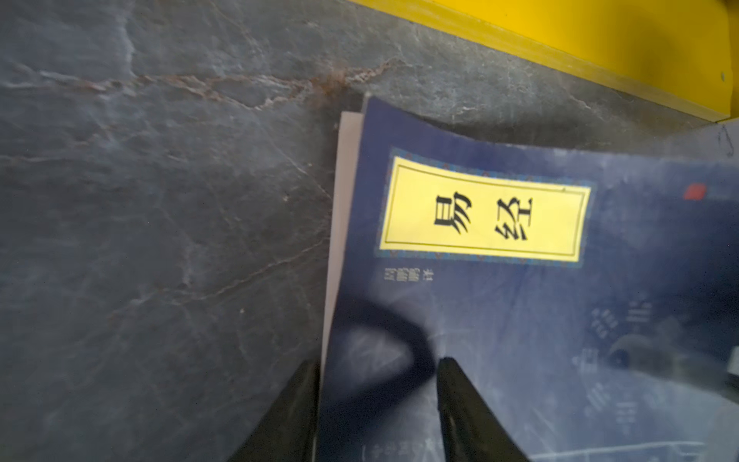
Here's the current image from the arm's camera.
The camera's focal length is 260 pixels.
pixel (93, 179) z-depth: 76mm
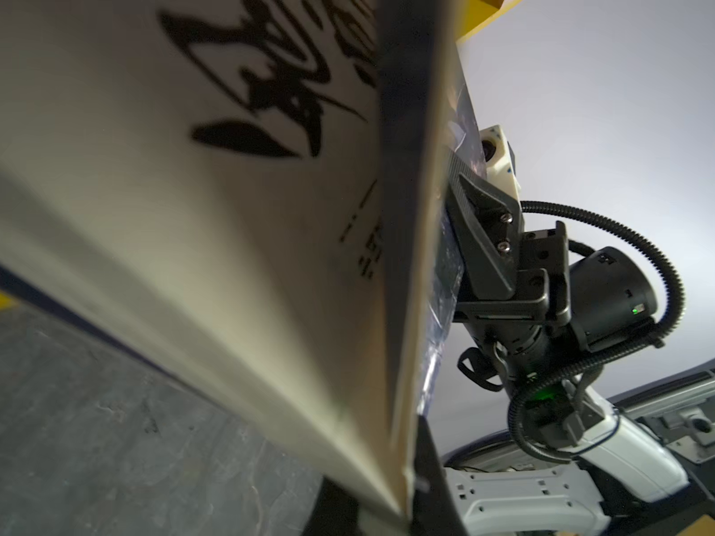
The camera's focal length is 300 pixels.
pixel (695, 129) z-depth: 509mm
